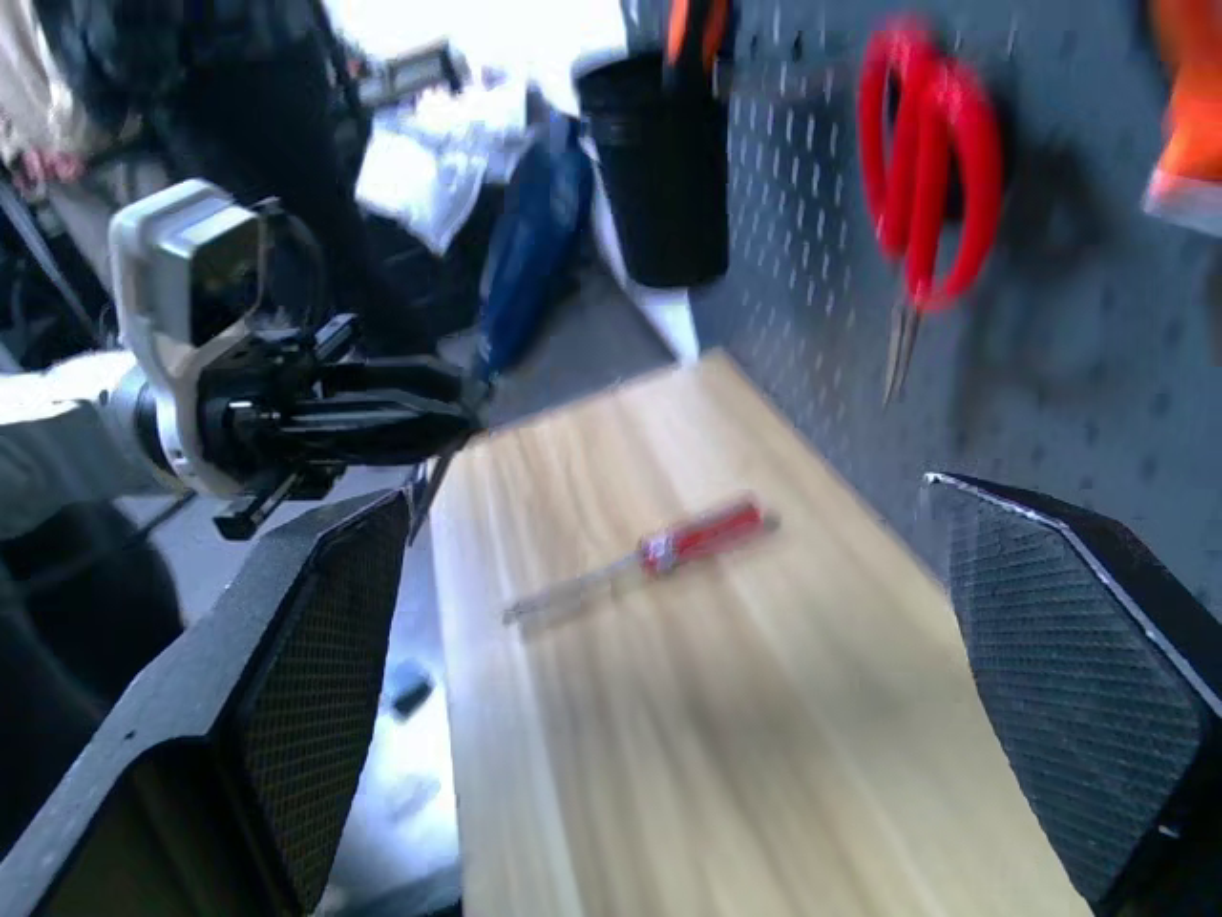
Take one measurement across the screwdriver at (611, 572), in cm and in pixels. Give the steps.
True size ≈ 18.3 cm
Opposite edges: (503, 615), (763, 513)
Size in pixels = √((763 − 503)² + (615 − 513)²) = 279 px
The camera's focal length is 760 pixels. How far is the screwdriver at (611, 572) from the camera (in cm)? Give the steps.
Distance from the camera = focal length × true size / size in pixels = 760 × 18.3 / 279 = 49.8 cm
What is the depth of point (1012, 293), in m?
0.26
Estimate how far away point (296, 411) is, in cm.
32.3
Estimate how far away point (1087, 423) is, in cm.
25.1
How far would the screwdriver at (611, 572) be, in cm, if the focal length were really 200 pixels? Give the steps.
Distance from the camera = focal length × true size / size in pixels = 200 × 18.3 / 279 = 13.1 cm
